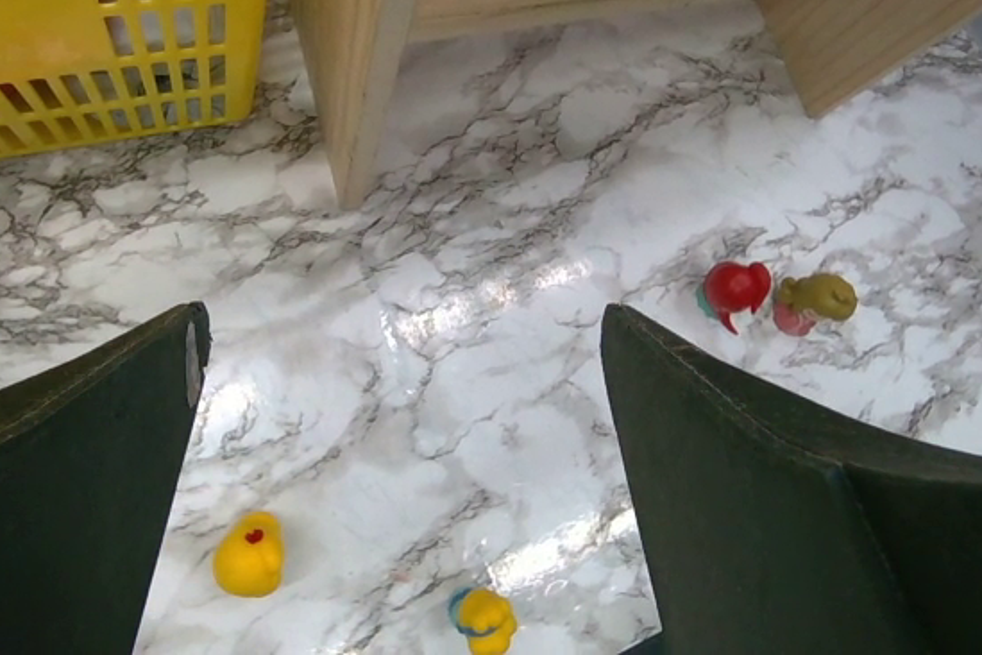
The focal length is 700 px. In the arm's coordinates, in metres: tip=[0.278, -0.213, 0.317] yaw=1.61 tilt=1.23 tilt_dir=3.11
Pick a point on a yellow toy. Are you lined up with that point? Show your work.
Yellow toy: pixel (251, 555)
Where the gripper would land, going straight down: (329, 428)
Error right in the image ~ -0.040 m
Error up in the image ~ -0.066 m
Image right, in the arm's axes = (cos(yaw), sin(yaw)) = (cos(1.61), sin(1.61)) = (-0.039, 0.999)
Image up, in the arm's axes = (-sin(yaw), cos(yaw)) = (-0.999, -0.039)
Move = error right * image right + error up * image up = -0.040 * (-0.039, 0.999) + (-0.066) * (-0.999, -0.039) = (0.067, -0.037) m
Target = tip + move = (0.278, -0.213) + (0.067, -0.037) = (0.345, -0.250) m
Distance to move = sqrt(0.067**2 + (-0.037)**2) = 0.077 m
Lined up (within 0.02 m)? 0.077 >= 0.02, so no
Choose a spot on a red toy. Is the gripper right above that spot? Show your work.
Red toy: pixel (736, 287)
Where the gripper would land, going straight down: (329, 428)
Error right in the image ~ 0.255 m
Error up in the image ~ 0.088 m
Image right, in the arm's axes = (cos(yaw), sin(yaw)) = (cos(1.61), sin(1.61)) = (-0.039, 0.999)
Image up, in the arm's axes = (-sin(yaw), cos(yaw)) = (-0.999, -0.039)
Move = error right * image right + error up * image up = 0.255 * (-0.039, 0.999) + 0.088 * (-0.999, -0.039) = (-0.098, 0.251) m
Target = tip + move = (0.278, -0.213) + (-0.098, 0.251) = (0.180, 0.038) m
Distance to move = sqrt((-0.098)**2 + 0.251**2) = 0.269 m
Lined up (within 0.02 m)? 0.269 >= 0.02, so no
